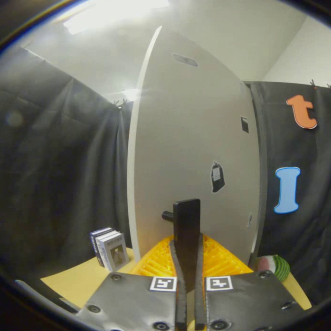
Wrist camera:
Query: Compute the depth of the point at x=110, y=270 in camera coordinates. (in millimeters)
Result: 604
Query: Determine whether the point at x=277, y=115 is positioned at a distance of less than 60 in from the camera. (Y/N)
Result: Y
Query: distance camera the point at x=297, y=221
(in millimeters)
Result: 608
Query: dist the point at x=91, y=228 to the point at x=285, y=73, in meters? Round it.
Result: 2.53
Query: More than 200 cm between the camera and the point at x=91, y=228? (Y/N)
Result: N
